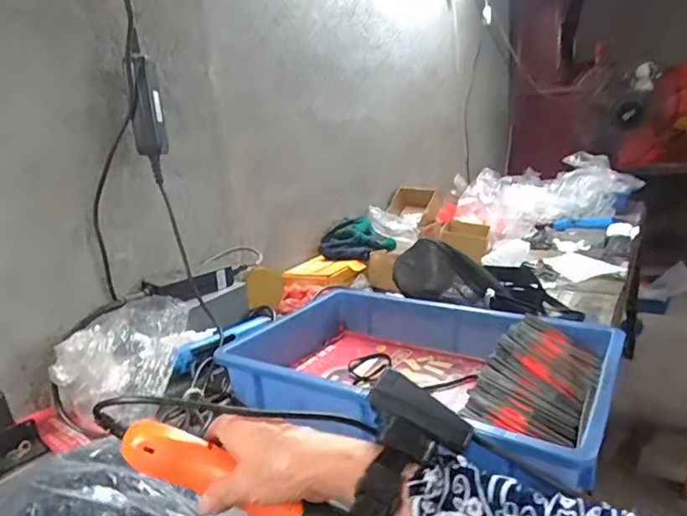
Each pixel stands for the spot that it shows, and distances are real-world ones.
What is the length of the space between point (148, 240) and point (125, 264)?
54mm

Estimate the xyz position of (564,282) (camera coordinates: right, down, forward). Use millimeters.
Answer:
(467, 52, 1057)

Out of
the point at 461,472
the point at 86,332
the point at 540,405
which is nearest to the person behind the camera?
the point at 461,472

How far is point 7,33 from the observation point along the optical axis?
58.9 cm

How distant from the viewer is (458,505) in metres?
0.298

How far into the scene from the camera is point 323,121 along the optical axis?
1238 mm

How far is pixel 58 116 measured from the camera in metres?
0.638

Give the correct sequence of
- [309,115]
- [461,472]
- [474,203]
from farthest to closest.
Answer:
[474,203]
[309,115]
[461,472]

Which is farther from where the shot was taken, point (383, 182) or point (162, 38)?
point (383, 182)

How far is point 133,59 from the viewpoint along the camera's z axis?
646 millimetres

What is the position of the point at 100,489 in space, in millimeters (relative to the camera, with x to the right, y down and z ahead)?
(-198, 189, 408)

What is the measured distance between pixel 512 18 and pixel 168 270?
165.9cm

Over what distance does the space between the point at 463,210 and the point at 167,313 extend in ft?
3.647

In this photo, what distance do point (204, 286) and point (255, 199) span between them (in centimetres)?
26.5

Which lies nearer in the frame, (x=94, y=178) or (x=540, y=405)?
(x=540, y=405)

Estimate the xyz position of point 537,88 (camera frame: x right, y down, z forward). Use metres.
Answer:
(0.862, -0.754, 2.220)

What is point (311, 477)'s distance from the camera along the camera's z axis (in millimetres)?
315

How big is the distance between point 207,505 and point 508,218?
134.1 cm

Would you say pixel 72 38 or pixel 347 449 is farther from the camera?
pixel 72 38

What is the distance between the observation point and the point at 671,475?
5.115ft

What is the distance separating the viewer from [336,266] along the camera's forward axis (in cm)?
105.4

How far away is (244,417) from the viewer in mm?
361

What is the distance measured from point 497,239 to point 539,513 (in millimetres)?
1129
